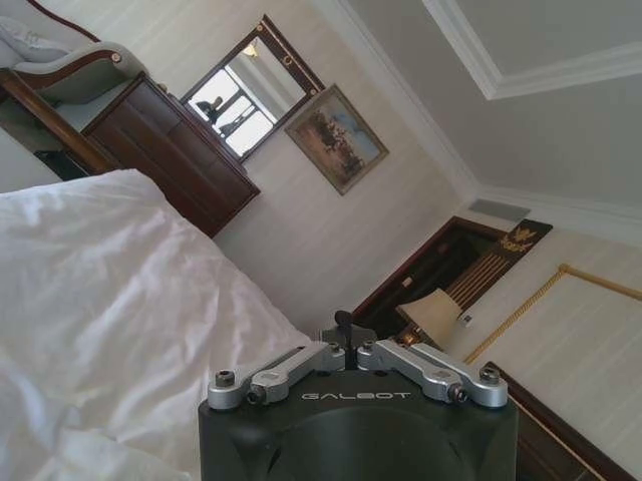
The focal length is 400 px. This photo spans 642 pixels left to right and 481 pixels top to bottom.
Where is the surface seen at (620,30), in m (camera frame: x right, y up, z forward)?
(1.381, 1.001, 1.824)

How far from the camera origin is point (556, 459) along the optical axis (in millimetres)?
1773

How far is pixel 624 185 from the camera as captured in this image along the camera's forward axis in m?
2.384

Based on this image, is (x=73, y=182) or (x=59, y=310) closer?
(x=59, y=310)

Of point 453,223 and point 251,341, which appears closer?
point 251,341

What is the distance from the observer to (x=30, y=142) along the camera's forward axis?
8.447 ft

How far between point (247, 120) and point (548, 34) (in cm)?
221.6

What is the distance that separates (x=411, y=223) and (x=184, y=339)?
337.7cm

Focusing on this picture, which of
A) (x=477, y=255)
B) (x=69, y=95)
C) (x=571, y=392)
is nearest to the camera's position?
(x=571, y=392)

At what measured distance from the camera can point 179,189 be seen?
2.911 meters

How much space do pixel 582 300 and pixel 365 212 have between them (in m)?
1.968

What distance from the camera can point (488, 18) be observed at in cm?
238.1

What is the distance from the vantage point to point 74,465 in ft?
1.331

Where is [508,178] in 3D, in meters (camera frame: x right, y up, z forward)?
(1.609, 0.582, 3.420)

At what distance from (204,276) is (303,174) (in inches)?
98.88

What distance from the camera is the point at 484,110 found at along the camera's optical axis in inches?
114.95

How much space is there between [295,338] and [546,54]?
2.122m

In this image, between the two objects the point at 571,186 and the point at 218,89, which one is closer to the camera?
the point at 571,186

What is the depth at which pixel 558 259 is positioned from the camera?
104.23 inches

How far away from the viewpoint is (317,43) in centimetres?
332.9

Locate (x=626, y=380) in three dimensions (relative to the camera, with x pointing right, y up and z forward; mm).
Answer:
(1421, -630, 1835)

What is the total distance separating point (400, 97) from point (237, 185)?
1.738 meters

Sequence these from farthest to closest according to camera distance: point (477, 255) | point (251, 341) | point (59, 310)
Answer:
point (477, 255) → point (251, 341) → point (59, 310)
